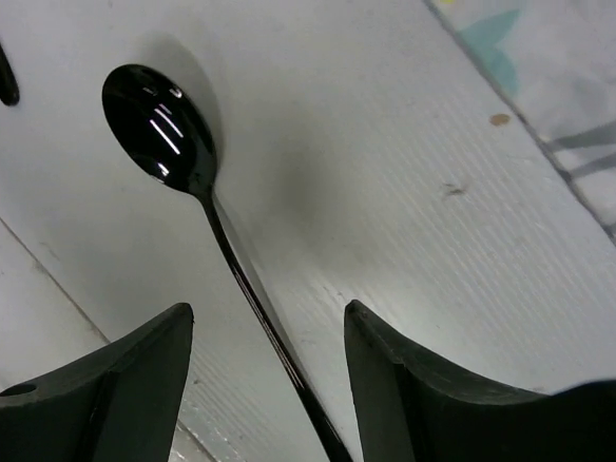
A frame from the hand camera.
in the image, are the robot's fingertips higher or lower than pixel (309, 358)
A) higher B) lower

A

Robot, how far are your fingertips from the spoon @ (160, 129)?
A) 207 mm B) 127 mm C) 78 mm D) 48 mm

C

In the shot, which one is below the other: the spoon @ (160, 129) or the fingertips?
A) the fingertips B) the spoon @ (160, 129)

A

